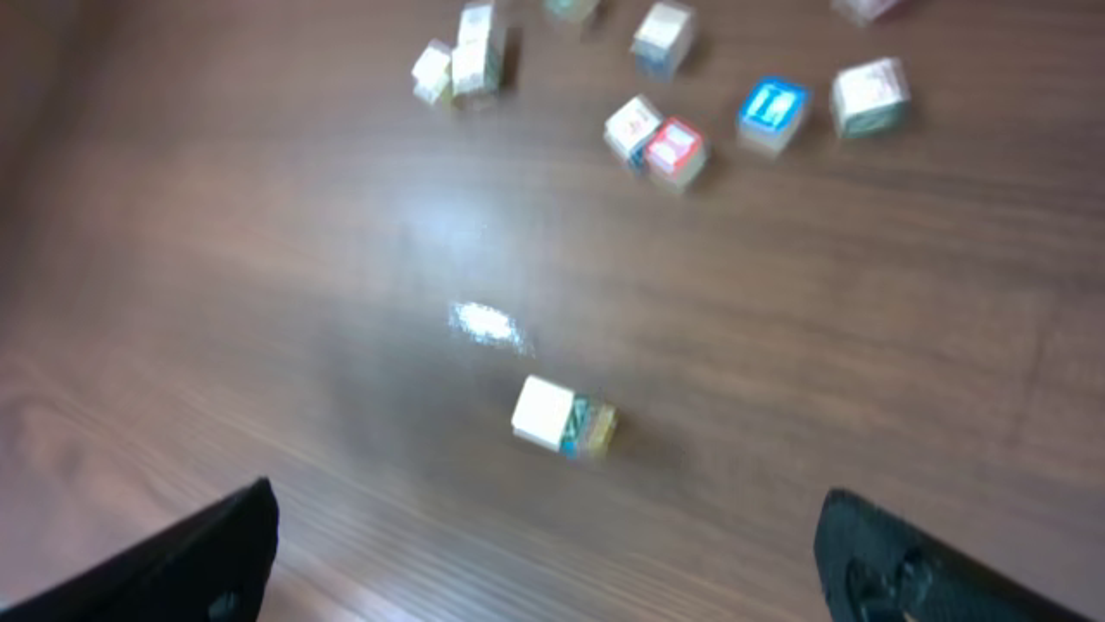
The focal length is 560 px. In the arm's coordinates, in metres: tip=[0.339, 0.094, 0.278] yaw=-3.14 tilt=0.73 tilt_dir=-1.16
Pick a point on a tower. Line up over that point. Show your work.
Tower: pixel (561, 420)
Going straight down, the gripper lands at: (696, 462)
Gap right in the picture ≈ -0.063 m
Gap up in the picture ≈ 0.023 m
Picture right, in the arm's axes = (cos(yaw), sin(yaw)) = (cos(-3.14), sin(-3.14)) = (-1.000, -0.002)
Picture up, in the arm's axes = (-sin(yaw), cos(yaw)) = (0.002, -1.000)
Move = gap right × picture right + gap up × picture up = -0.063 × (-1.000, -0.002) + 0.023 × (0.002, -1.000) = (0.063, -0.023) m
New position = tip + move = (0.339, 0.094) + (0.063, -0.023) = (0.402, 0.071) m
Distance to move = √(0.063² + (-0.023)²) = 0.067 m
Lined up already (within 0.02 m)? 0.067 ≥ 0.02, so no
